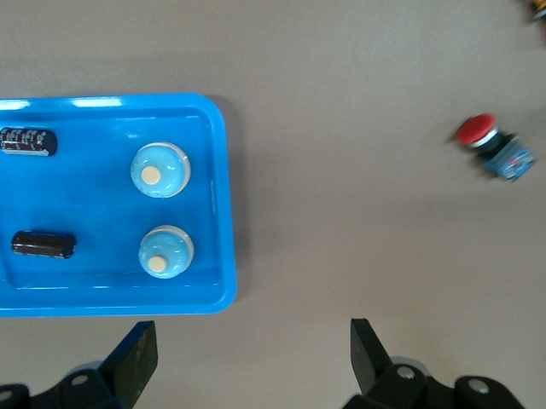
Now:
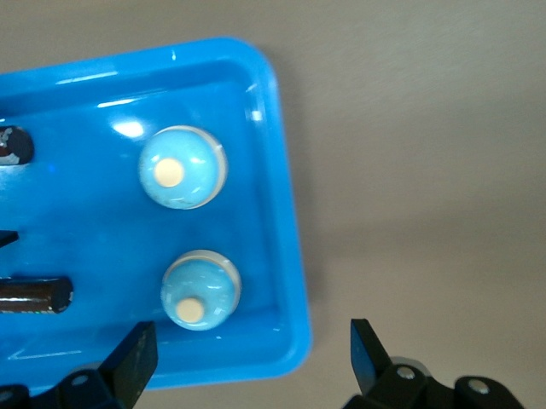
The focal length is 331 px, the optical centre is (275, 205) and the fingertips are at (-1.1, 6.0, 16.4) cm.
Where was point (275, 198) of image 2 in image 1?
[218, 197]
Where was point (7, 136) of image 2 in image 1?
[42, 137]
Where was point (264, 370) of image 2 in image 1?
[203, 308]
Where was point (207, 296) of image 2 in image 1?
[170, 256]
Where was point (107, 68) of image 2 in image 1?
[115, 101]
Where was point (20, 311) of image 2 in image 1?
[39, 254]
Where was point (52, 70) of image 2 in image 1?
[77, 99]
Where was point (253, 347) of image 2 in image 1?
[198, 293]
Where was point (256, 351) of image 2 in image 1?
[199, 296]
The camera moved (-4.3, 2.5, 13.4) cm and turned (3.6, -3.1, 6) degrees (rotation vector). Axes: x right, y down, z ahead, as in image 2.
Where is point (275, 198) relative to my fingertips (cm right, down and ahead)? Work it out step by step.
Same point in image 1: (218, 197)
Lens distortion: small
With the camera's turn undone = (218, 197) rotated by (-3.6, 3.1, -6) degrees = (237, 223)
Disparity in x = 237 - 275 = -38 px
Pixels from centre = 237 - 275 = -38 px
Depth = (focal length × move right - pixels from centre × move ahead) / disparity = (331 × (-4.3) - (-38) × 13.4) / (-38) = (-1423.3 - (-509.2)) / (-38) = -914.1 / (-38) = 24.1 cm
Right of the camera = (x - centre x) × depth / focal length = (275 - 275) × 24.1 / 331 = 0.0 cm
Down from the camera = (y - centre y) × depth / focal length = (198 - 205) × 24.1 / 331 = -0.5 cm
Offset = (right, down, depth) - fingertips = (0.0, -0.5, 24.1) - (-1.1, 6.0, 16.4) = (1.1, -6.5, 7.7) cm
Between the fingers? no
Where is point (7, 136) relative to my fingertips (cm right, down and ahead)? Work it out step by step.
Same point in image 1: (42, 137)
Lens distortion: small
With the camera's turn undone = (42, 137) rotated by (-3.6, 3.1, -6) degrees = (65, 183)
Disparity in x = 65 - 7 = 58 px
Pixels from centre = 65 - 275 = -210 px
Depth = (focal length × move right - pixels from centre × move ahead) / disparity = (331 × (-4.3) - (-210) × 13.4) / 58 = (-1423.3 - (-2814)) / 58 = 1390.7 / 58 = 24.0 cm
Right of the camera ≈ -19.7 cm
Down from the camera ≈ -5.1 cm
Offset = (right, down, depth) - fingertips = (-19.7, -5.1, 24.0) - (-1.1, 6.0, 16.4) = (-18.6, -11.1, 7.6) cm
Between the fingers? no
